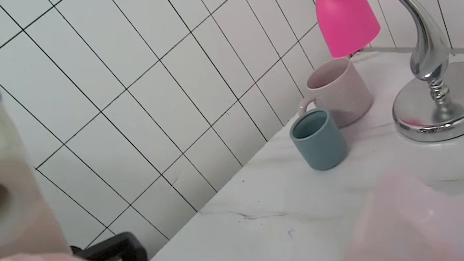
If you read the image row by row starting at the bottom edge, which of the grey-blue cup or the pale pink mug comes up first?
the grey-blue cup

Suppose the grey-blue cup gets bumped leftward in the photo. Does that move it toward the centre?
yes

